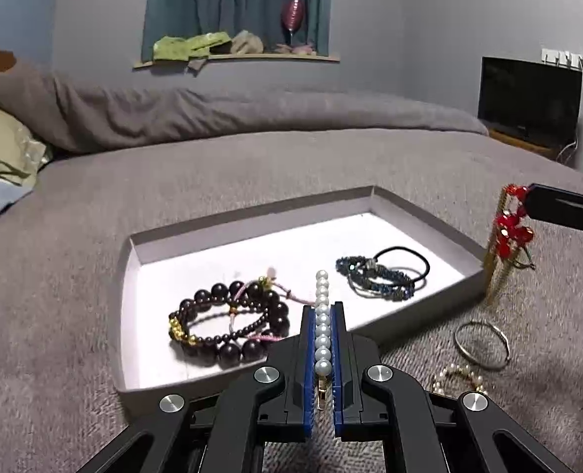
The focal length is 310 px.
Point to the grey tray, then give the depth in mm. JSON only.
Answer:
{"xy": [424, 304], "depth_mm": 185}

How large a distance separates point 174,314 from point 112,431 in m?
0.093

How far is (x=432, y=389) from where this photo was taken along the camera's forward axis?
0.504 ft

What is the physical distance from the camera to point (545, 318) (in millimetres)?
194

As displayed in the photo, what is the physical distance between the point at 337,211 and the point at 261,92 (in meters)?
0.763

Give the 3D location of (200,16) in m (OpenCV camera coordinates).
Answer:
(-0.888, -1.992, 2.194)

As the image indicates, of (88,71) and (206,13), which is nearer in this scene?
(88,71)

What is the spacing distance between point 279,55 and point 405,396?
2522 millimetres

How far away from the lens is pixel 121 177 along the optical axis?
555 millimetres

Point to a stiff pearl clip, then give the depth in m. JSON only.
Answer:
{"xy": [322, 304], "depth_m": 0.122}

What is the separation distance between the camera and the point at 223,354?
17.8cm

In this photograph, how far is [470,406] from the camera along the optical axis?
0.190 feet

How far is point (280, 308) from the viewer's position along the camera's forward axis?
0.711 ft

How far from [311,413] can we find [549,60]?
7.048ft

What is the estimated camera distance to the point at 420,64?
7.135ft

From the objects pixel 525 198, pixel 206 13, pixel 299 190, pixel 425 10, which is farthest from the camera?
pixel 206 13

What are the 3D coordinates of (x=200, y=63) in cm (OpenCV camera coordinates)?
(-68.9, -124.3, 190.1)

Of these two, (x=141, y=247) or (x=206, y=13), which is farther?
(x=206, y=13)

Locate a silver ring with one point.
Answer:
(482, 341)

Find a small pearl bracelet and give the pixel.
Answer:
[457, 379]

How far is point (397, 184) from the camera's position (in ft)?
1.564

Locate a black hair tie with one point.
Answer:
[384,274]
